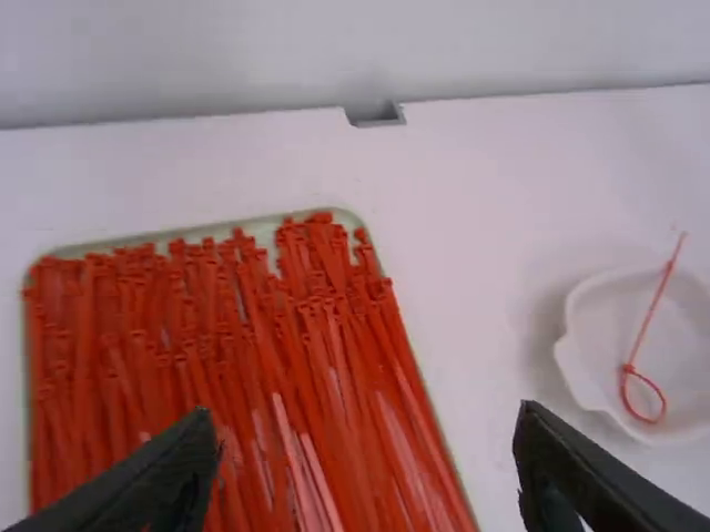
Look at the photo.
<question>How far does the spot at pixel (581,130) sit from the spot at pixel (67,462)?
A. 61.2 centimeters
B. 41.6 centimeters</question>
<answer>A</answer>
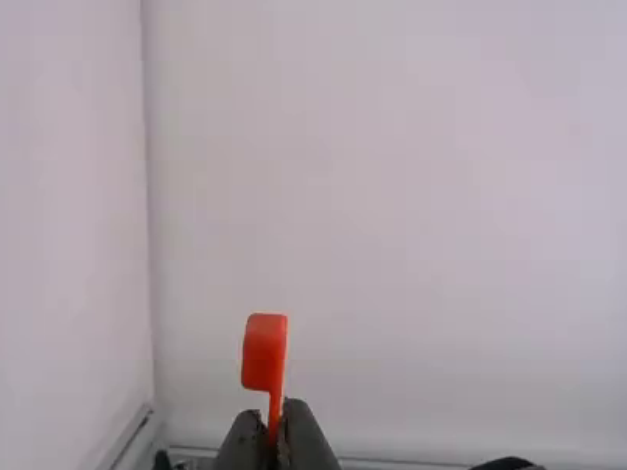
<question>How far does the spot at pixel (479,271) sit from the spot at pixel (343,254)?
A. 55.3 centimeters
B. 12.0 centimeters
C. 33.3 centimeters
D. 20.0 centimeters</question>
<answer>D</answer>
